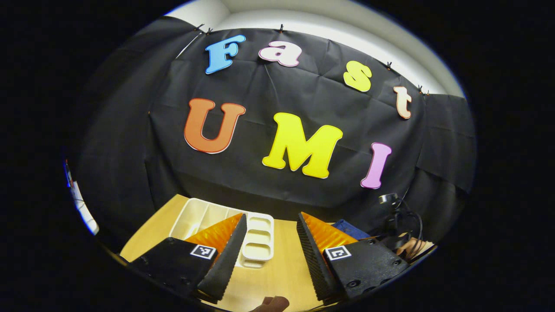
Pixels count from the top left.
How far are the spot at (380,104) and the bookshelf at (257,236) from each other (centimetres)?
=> Approximately 95.1 centimetres.
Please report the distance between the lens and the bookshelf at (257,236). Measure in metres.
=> That's 0.411 metres.
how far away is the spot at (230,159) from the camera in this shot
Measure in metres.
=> 0.626 metres, roughly.
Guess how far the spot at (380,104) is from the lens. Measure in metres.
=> Roughly 0.581 metres.
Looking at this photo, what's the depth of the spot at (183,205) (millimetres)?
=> Estimated at 599 millimetres.
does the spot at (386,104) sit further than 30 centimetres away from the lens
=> Yes.
